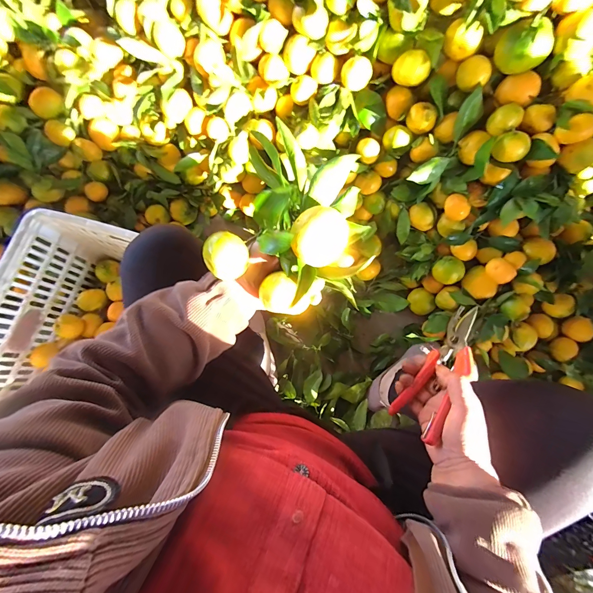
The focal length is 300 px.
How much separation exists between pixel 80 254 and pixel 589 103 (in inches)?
42.16

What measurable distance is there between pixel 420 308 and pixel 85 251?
33.44 inches

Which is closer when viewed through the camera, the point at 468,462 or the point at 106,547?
the point at 106,547

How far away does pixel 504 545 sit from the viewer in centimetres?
27.1

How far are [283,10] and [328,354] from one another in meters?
0.720

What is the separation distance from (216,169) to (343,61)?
0.363 metres

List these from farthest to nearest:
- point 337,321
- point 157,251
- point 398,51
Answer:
point 337,321, point 398,51, point 157,251

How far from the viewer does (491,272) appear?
66.3cm

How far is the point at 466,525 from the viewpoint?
11.26 inches

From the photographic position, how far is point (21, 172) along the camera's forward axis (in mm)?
764

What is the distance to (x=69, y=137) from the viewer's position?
0.757 m

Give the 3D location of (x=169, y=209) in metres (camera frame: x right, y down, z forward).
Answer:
(-0.348, -0.237, 0.829)

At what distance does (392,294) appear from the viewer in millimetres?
826

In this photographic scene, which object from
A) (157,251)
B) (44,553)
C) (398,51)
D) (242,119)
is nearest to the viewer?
(44,553)

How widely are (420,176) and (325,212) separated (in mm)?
405

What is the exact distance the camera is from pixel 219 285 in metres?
0.353

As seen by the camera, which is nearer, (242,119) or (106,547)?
(106,547)

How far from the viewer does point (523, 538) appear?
0.284 meters

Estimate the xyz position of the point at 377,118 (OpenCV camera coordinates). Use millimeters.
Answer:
(172, -378, 645)

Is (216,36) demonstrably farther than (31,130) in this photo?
No

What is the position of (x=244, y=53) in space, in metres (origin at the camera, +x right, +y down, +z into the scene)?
(-0.107, -0.500, 0.625)

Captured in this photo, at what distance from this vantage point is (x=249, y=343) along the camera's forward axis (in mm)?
613

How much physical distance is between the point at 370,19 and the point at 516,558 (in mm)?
762
